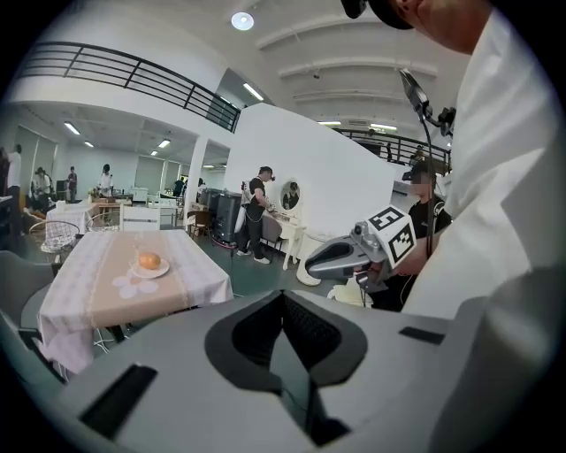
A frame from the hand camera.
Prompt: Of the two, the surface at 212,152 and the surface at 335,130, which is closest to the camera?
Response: the surface at 335,130

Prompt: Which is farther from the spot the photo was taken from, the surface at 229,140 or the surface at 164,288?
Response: the surface at 229,140

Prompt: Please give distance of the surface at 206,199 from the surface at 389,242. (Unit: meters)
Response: 3.29 metres

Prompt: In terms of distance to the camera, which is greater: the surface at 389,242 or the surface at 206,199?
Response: the surface at 206,199

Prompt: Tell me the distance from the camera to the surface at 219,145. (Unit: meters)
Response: 3.21 metres

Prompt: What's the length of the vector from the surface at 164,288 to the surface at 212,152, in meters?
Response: 4.95 metres

